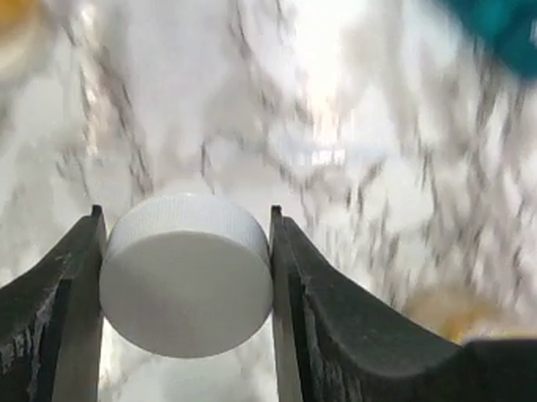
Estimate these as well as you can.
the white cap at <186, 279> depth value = 5 inches
